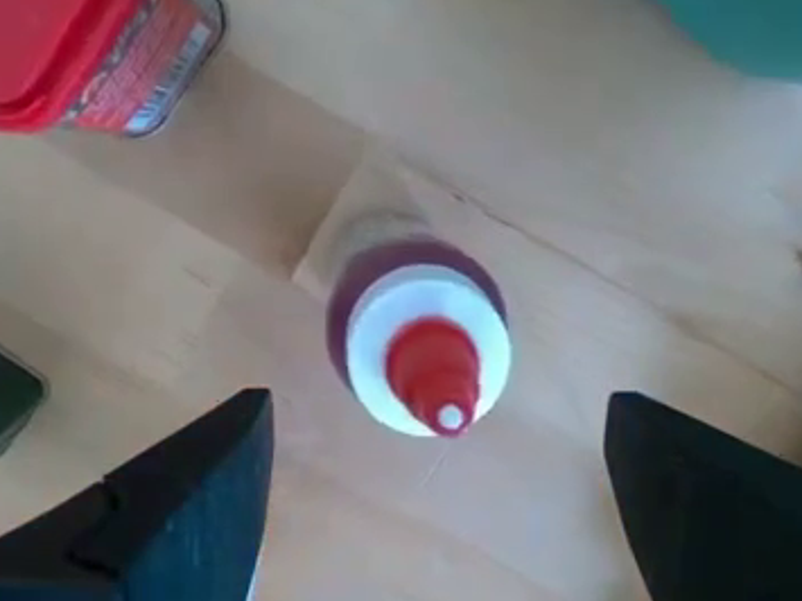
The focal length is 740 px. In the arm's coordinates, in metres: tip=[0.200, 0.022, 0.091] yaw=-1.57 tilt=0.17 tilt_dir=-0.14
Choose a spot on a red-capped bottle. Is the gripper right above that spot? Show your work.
Red-capped bottle: pixel (419, 340)
Where the gripper would land: (449, 423)
Error right in the image ≈ -0.004 m
Error up in the image ≈ 0.011 m
Image right, in the arm's axes = (cos(yaw), sin(yaw)) = (cos(-1.57), sin(-1.57)) = (0.001, -1.000)
Image up, in the arm's axes = (-sin(yaw), cos(yaw)) = (1.000, 0.001)
Move = error right × image right + error up × image up = -0.004 × (0.001, -1.000) + 0.011 × (1.000, 0.001) = (0.011, 0.004) m
New position = tip + move = (0.200, 0.022) + (0.011, 0.004) = (0.211, 0.026) m
Distance to move = √(0.011² + 0.004²) = 0.012 m
Lined up (within 0.02 m)? 0.012 < 0.02, so yes
